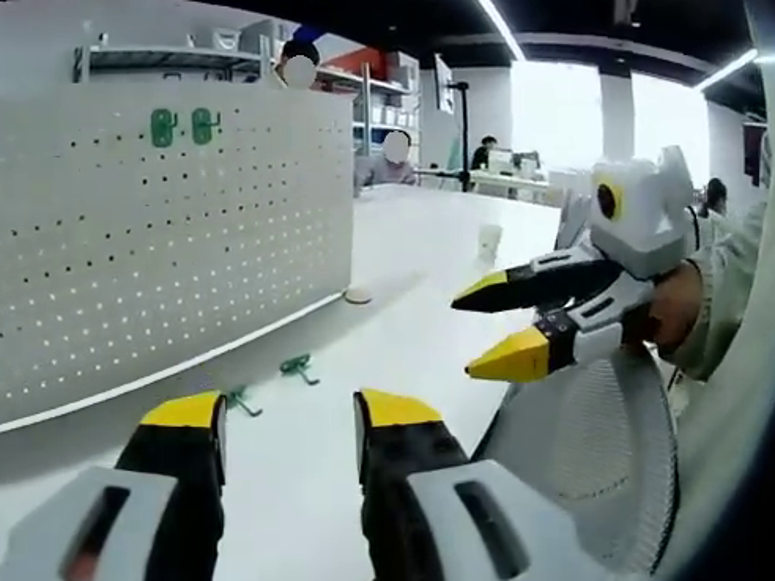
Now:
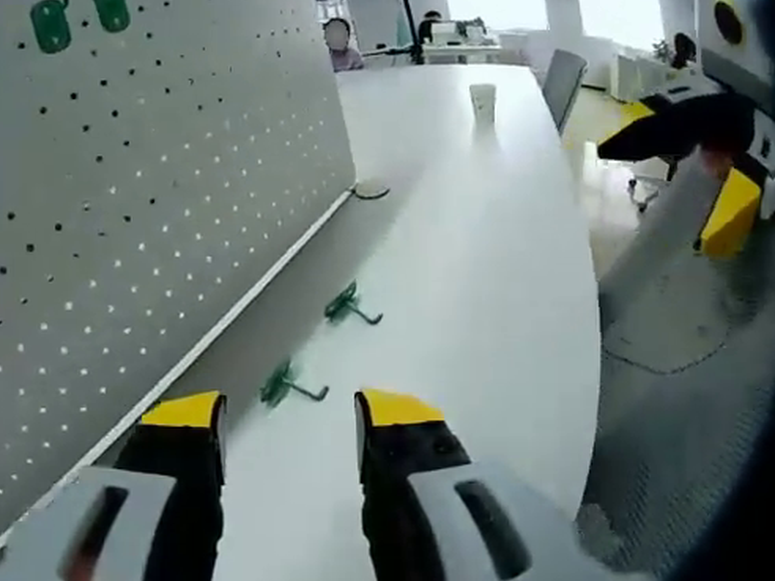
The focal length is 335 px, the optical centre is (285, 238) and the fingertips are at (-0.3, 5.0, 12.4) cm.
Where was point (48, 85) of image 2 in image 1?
[151, 167]
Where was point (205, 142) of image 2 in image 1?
[238, 231]
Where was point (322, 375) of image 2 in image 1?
[261, 403]
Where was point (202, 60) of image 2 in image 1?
[252, 175]
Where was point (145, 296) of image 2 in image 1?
[149, 321]
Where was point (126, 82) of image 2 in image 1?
[199, 179]
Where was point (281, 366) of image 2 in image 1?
[237, 388]
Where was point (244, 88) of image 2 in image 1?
[277, 201]
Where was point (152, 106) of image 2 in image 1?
[211, 198]
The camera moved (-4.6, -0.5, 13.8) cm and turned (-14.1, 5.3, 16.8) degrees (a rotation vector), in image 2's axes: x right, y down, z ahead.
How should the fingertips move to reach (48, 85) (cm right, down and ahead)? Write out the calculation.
In image 1: (151, 167)
Lens distortion: too large to triangulate
Estimated depth ≈ 16.3 cm
Right of the camera ≈ -15.8 cm
Down from the camera ≈ -10.2 cm
Offset = (right, down, depth) - fingertips = (-15.8, -10.2, 16.3) - (-0.3, 5.0, 12.4) = (-15.5, -15.2, 3.9) cm
If I closed now, would that point be between the fingertips? no
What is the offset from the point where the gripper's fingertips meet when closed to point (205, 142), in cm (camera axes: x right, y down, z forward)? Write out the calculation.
In image 1: (238, 231)
Lens distortion: too large to triangulate
Estimated depth ≈ 28.0 cm
Right of the camera ≈ -7.1 cm
Down from the camera ≈ -8.5 cm
Offset = (right, down, depth) - fingertips = (-7.1, -8.5, 28.0) - (-0.3, 5.0, 12.4) = (-6.8, -13.5, 15.6) cm
If I closed now, would that point be between the fingertips? no
